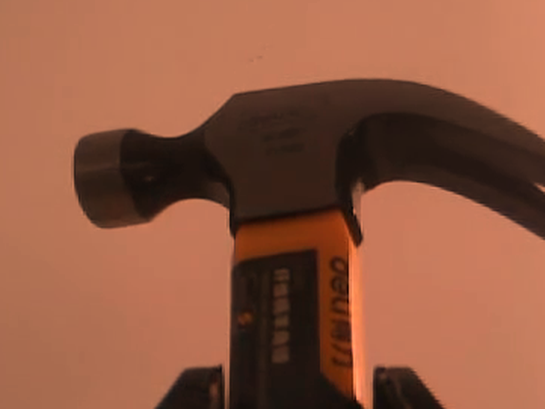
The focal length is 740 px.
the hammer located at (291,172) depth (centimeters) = 12.8
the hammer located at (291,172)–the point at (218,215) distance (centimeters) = 38.4
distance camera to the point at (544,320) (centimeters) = 63.9
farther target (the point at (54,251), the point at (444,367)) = point at (444,367)
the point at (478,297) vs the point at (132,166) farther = point at (478,297)
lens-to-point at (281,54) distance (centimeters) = 50.6
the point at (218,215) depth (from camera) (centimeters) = 50.9
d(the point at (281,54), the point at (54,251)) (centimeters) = 19.7
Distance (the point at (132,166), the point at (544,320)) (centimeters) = 57.5
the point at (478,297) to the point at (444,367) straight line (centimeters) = 6.3
